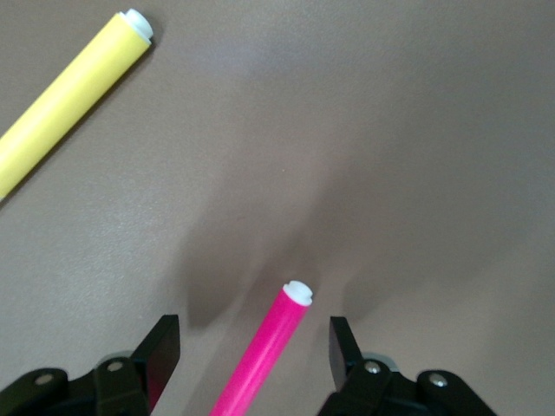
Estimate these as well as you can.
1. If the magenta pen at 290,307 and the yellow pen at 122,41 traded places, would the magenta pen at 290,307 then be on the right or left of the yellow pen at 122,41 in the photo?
left
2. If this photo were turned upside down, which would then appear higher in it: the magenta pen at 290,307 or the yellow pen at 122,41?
the magenta pen
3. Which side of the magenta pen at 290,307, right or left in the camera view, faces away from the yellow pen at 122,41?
right
